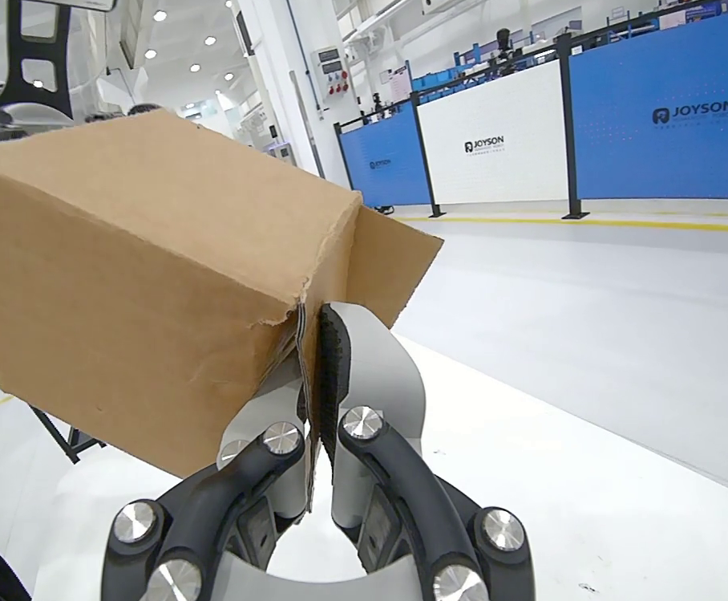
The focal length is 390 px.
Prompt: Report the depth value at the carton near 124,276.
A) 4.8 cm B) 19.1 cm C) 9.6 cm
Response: C

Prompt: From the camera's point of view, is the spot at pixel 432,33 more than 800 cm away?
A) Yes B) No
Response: B

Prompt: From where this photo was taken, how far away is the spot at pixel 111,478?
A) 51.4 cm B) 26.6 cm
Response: A

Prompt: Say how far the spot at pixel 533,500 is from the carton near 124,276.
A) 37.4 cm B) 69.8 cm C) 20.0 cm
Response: A

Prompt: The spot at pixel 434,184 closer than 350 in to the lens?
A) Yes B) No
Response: A

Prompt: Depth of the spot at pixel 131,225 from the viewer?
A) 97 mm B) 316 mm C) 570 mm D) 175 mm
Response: A

